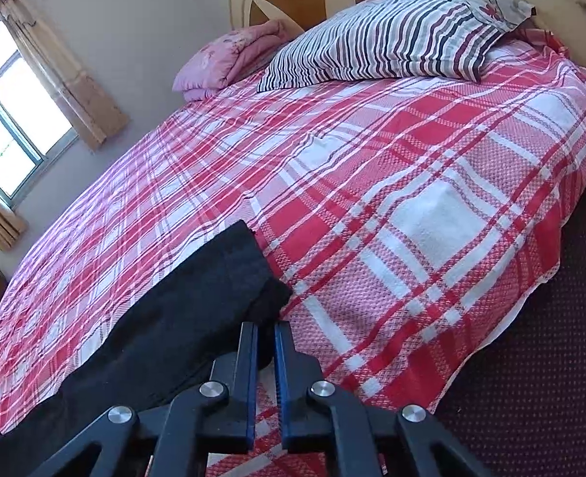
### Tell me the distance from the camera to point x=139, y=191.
64.7 cm

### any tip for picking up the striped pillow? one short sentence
Pinch it firmly by an edge or corner and lift slowly, since it's soft and will sag.

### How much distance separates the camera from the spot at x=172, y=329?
17.7 cm

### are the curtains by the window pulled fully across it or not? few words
Not fully drawn

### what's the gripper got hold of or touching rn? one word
Fabric

